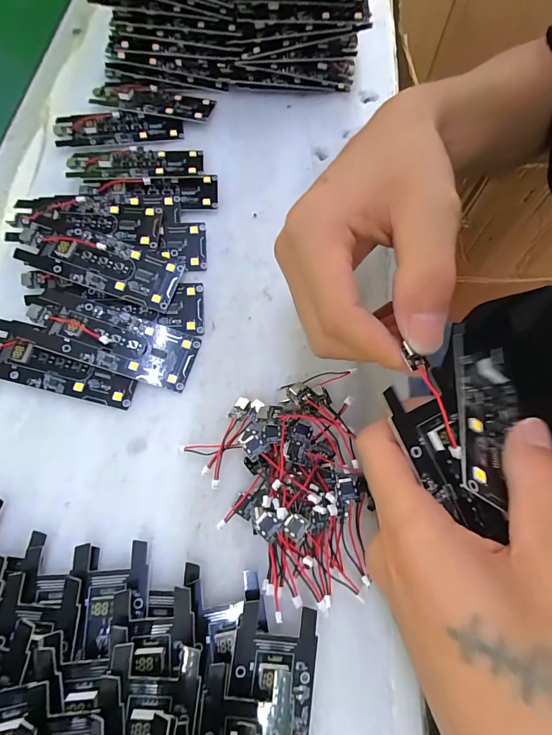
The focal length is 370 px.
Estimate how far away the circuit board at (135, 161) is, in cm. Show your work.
Opposite edges: (66, 164), (203, 159)
Physical size ≈ 10.6 cm
Apparent size = sqrt((203 - 66)^2 + (164 - 159)^2) = 137 px
Distance = focal length * physical size / apparent size = 370 * 10.6 / 137 = 28.6 cm
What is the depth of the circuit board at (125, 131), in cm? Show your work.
Opposite edges: (53, 131), (182, 124)
Physical size ≈ 10.6 cm
Apparent size = sqrt((182 - 53)^2 + (131 - 124)^2) = 129 px
Distance = focal length * physical size / apparent size = 370 * 10.6 / 129 = 30.4 cm
